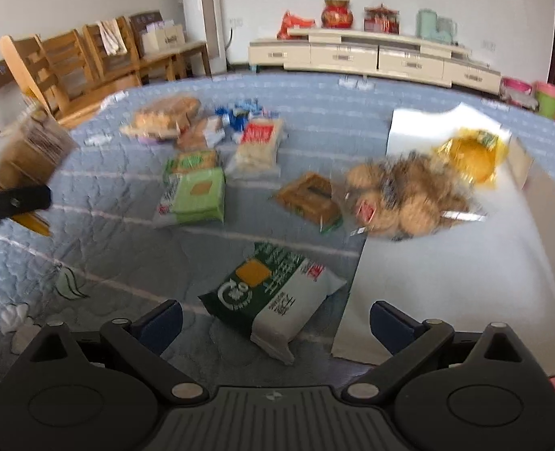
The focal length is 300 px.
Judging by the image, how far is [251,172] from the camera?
0.801 feet

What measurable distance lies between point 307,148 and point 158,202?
0.140 m

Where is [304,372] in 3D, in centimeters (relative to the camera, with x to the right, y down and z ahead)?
(1.2, 6.5, 12.3)

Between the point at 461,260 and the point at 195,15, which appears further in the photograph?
the point at 195,15

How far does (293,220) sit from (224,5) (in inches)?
109.64

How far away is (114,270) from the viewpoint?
0.176 metres

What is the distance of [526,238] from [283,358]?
0.194 metres

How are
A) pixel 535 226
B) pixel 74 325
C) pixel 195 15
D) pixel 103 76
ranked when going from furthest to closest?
pixel 195 15, pixel 103 76, pixel 535 226, pixel 74 325

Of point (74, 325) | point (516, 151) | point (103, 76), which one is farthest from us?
point (103, 76)

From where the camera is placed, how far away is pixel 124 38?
5.280 ft

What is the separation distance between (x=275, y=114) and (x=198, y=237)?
20.4 centimetres

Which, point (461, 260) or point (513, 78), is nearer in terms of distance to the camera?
point (461, 260)

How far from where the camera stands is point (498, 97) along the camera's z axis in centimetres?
177.3

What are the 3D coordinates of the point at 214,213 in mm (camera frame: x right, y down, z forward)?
(-43, -8, 207)

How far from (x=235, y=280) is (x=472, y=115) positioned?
31.1 centimetres

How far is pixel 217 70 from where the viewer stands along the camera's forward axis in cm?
241.0

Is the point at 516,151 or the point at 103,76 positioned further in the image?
the point at 103,76

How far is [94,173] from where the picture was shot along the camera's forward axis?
0.904ft

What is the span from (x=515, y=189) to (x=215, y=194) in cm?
26.3

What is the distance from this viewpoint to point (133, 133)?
33.5 centimetres

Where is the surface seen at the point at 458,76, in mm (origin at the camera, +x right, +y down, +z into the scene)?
(1363, -1145, 1803)

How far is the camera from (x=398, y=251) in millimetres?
173

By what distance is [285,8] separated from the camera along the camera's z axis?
205.1cm
